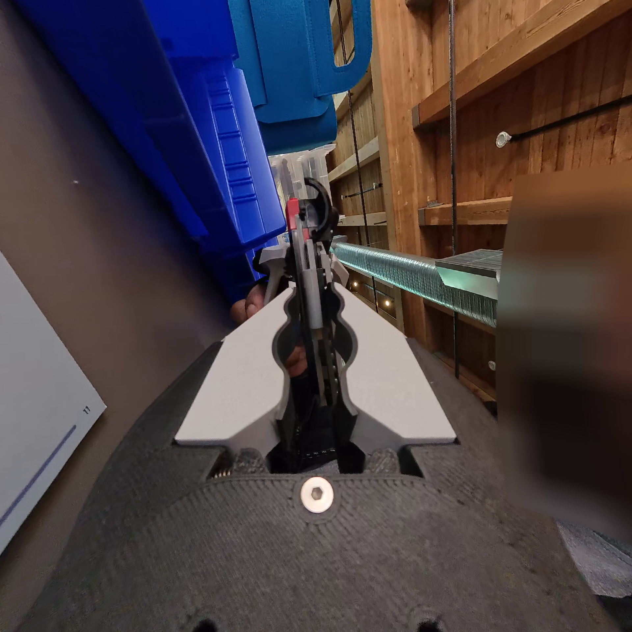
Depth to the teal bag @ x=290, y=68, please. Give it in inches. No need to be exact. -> 17 inches, roughly.
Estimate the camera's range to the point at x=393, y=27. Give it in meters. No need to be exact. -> That's 3.13 meters.
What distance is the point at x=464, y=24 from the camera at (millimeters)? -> Roughly 2764 millimeters.
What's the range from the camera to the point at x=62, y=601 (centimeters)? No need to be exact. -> It's about 4 centimeters away.
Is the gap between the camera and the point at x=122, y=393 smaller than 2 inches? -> no
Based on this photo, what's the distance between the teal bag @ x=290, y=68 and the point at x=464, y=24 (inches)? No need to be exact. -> The distance is about 152 inches.
